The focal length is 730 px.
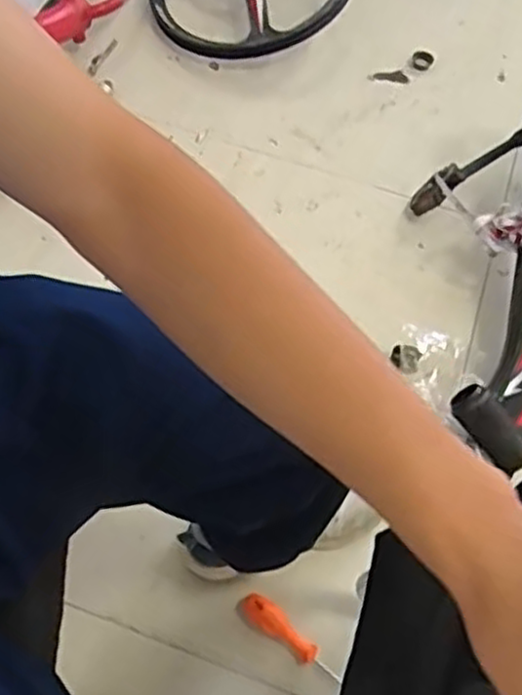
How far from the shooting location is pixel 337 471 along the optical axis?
0.35m

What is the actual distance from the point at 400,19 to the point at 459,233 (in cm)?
72.4

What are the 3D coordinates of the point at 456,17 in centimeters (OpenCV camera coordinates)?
(42.6, -72.2, 158.2)

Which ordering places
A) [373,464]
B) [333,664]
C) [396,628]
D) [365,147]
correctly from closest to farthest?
[373,464] → [396,628] → [333,664] → [365,147]

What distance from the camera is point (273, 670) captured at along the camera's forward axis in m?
0.92

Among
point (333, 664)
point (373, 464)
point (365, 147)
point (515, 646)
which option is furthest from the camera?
point (365, 147)

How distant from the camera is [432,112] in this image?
1.46 m

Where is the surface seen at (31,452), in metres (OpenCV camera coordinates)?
(-0.147, 0.067, 0.472)

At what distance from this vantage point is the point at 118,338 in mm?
486

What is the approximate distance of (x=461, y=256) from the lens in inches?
49.04

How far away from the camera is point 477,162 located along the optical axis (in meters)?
1.20

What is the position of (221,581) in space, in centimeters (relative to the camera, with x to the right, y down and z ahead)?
(-5.1, 30.2, 96.1)

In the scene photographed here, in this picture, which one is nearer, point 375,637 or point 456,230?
point 375,637

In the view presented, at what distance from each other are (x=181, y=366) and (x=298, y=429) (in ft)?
0.48

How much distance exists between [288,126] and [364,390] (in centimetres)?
115.5

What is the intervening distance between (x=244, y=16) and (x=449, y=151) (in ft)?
1.71

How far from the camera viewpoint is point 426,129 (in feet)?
4.70

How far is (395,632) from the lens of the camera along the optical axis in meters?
0.55

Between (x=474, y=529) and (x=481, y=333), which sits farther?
(x=481, y=333)

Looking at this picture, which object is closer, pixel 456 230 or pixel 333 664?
pixel 333 664

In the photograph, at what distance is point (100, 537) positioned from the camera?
1.00 metres

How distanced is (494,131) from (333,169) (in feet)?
1.07
